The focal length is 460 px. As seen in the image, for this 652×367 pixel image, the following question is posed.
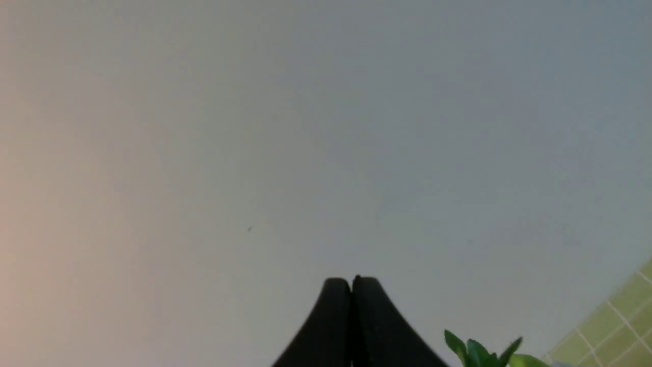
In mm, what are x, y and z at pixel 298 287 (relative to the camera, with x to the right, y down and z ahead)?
(-48, 124, 598)

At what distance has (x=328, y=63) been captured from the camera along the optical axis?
51.0 centimetres

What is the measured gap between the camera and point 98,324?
634 mm

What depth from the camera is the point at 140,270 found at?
23.64 inches

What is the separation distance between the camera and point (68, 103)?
1.725 ft

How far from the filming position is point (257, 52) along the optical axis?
507 mm

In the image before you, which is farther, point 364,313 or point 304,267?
point 304,267

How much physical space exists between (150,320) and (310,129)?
34.6 centimetres

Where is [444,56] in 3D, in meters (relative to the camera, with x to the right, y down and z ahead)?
(0.118, -0.146, 0.500)

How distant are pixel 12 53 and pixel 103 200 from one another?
0.188 m

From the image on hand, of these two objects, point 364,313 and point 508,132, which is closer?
point 364,313

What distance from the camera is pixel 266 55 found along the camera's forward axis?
1.666 ft

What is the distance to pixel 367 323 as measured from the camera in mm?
91

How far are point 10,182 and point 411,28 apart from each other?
503 mm

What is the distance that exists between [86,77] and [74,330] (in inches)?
13.75

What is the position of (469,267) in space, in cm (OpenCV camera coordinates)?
(16.3, 9.2, 56.5)

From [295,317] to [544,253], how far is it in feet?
1.053

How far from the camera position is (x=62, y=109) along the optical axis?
52.8 cm

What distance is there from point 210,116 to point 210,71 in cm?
5.1

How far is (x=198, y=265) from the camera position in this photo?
596 millimetres
